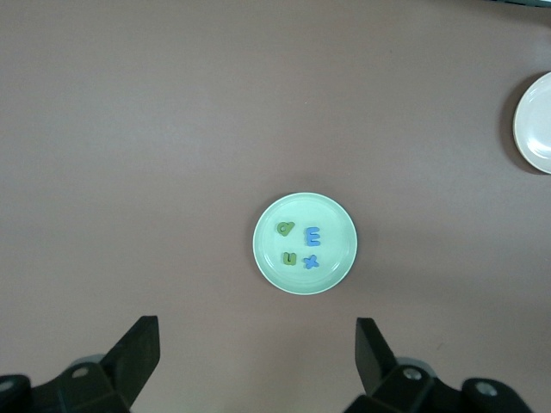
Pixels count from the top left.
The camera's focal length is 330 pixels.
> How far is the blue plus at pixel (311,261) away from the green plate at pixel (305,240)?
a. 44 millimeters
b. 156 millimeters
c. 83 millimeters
a.
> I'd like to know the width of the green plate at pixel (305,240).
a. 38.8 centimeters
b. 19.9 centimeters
b.
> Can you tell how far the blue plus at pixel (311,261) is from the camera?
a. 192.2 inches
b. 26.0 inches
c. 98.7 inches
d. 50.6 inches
b.
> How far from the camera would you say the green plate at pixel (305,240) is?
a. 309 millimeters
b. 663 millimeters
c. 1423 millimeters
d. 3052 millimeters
b.
